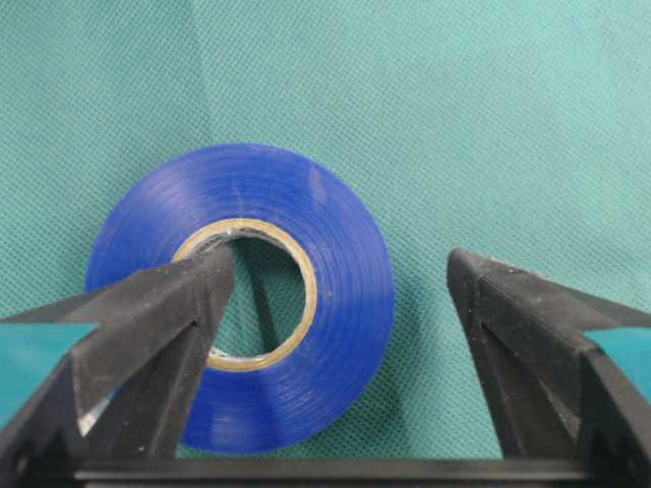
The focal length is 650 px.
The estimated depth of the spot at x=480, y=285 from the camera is 136 mm.
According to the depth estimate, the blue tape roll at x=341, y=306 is 144 mm from the camera.
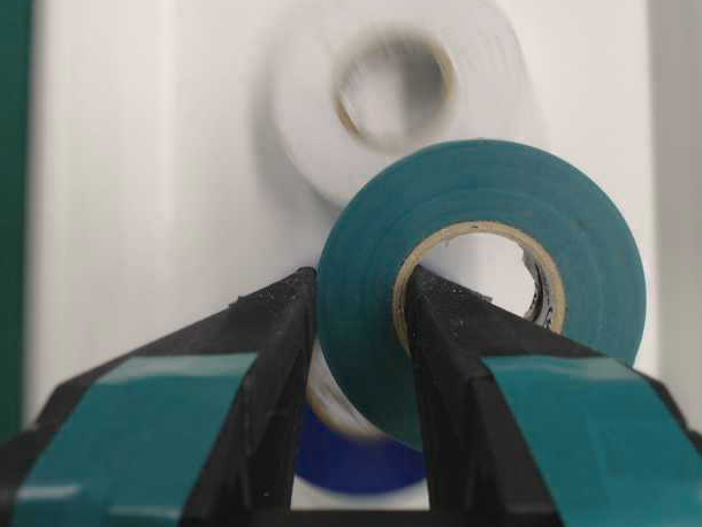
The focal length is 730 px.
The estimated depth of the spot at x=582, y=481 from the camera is 78 mm.
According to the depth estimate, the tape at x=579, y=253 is 142 mm from the camera.
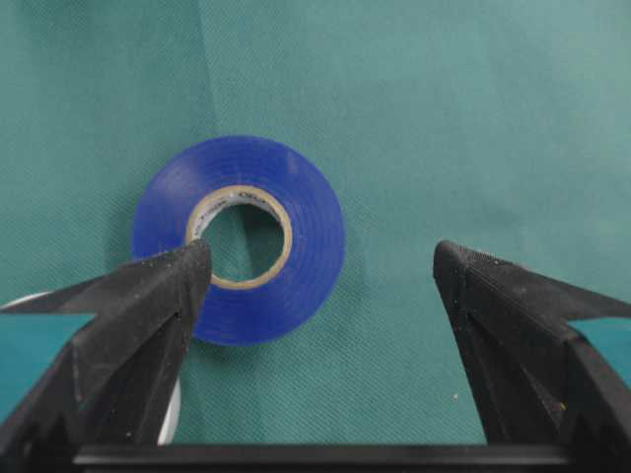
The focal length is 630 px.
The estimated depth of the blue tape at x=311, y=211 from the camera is 217 mm.
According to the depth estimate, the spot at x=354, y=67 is 249 mm from the camera.
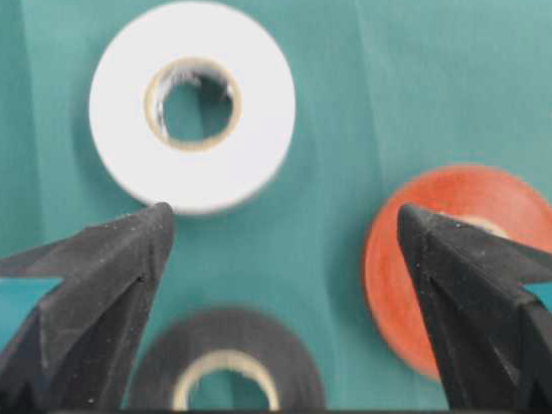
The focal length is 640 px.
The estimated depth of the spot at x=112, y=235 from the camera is 133 mm.
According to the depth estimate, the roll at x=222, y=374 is 244 mm from the camera.
